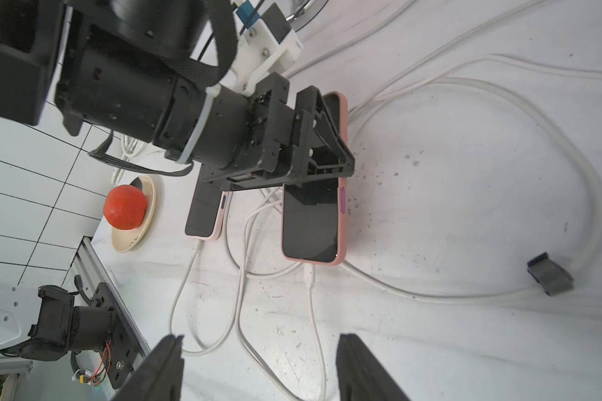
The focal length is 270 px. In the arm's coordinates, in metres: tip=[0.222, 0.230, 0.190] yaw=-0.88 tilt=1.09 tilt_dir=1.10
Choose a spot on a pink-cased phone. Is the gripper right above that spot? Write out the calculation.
Pink-cased phone: pixel (311, 223)
Going straight down, the gripper lands at: (396, 350)
Error right in the image ~ -0.037 m
Error up in the image ~ 0.090 m
Image right, in the arm's axes = (cos(yaw), sin(yaw)) = (cos(-0.88), sin(-0.88)) = (0.637, -0.771)
Image up, in the arm's axes = (-sin(yaw), cos(yaw)) = (0.771, 0.637)
Move = error right * image right + error up * image up = -0.037 * (0.637, -0.771) + 0.090 * (0.771, 0.637) = (0.046, 0.086) m
New position = tip + move = (0.222, 0.230) + (0.046, 0.086) = (0.268, 0.316) m
Length of the move = sqrt(0.046**2 + 0.086**2) = 0.098 m
Lined up (within 0.02 m)? 0.098 >= 0.02, so no
